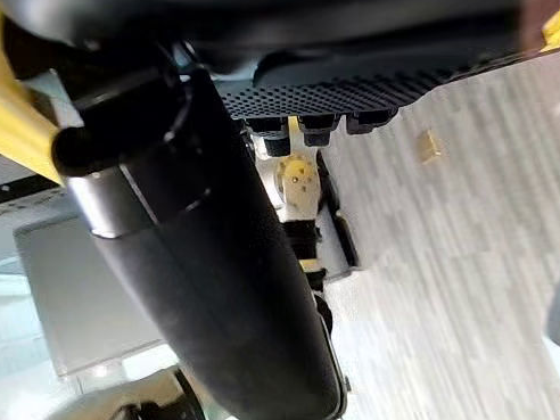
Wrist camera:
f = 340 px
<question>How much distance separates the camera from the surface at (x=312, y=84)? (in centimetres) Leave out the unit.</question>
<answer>6.9</answer>
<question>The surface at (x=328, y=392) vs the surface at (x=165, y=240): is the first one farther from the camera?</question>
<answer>yep</answer>
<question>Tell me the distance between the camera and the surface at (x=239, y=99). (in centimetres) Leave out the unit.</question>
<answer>7.6</answer>
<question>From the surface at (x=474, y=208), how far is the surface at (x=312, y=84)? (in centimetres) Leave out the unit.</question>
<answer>90.7</answer>
